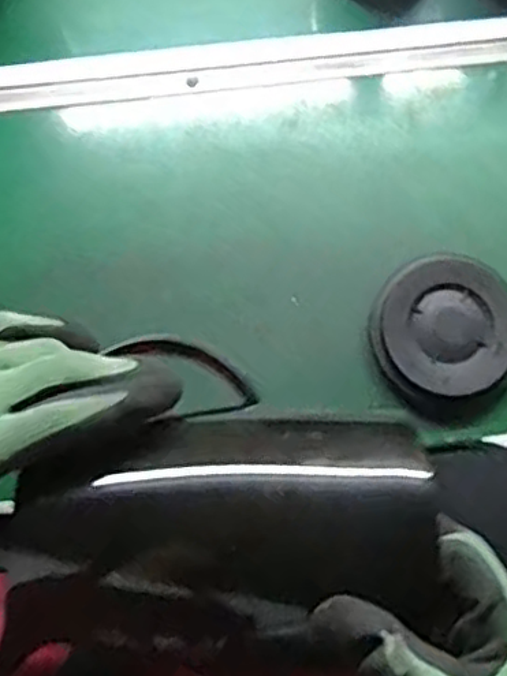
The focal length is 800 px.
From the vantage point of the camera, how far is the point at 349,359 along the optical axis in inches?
25.52

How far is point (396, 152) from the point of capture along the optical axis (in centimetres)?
68.2

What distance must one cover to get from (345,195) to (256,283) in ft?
0.350

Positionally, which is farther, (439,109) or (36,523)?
(439,109)

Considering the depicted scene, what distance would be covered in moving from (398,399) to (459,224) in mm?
155

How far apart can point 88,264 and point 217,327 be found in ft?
0.392

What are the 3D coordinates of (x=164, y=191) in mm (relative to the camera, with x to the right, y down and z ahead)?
(-75, -125, 673)

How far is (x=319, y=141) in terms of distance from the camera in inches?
26.95

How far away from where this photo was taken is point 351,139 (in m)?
0.686

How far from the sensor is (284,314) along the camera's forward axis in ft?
2.169

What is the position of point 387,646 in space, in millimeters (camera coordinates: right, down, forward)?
(56, 126, 344)

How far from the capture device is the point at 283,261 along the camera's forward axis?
66.8cm

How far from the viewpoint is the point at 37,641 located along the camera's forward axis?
0.386 metres

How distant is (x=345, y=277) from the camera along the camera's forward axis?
65.8 cm

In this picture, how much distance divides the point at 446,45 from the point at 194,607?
548 millimetres

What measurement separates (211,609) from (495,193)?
433 mm

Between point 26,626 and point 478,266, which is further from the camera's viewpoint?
point 478,266

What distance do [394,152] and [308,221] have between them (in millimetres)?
101

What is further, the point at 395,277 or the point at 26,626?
the point at 395,277

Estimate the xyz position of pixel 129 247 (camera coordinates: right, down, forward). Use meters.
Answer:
(-0.102, -0.076, 0.666)

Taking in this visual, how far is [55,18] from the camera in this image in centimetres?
75.0
